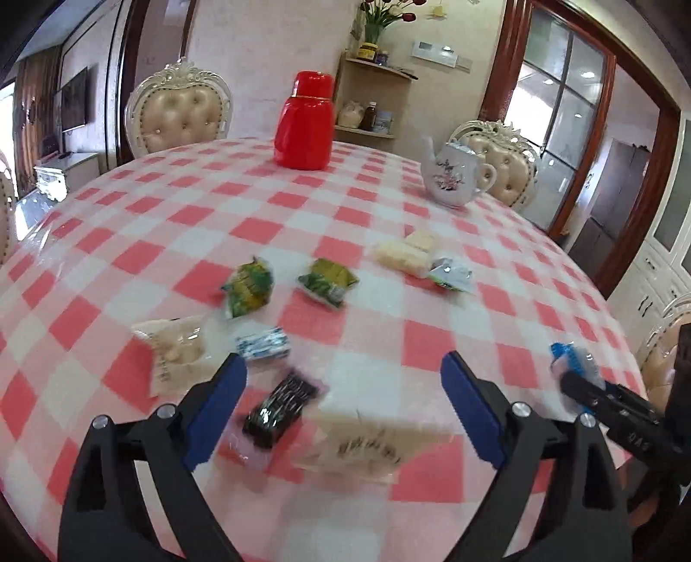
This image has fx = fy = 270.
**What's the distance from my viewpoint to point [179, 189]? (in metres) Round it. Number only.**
0.39

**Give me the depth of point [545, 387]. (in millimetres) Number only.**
211

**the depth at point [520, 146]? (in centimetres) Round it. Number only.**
102

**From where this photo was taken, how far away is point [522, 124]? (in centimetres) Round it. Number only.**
112

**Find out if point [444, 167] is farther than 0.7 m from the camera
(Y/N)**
N

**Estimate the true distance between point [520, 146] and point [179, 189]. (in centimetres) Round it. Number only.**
147

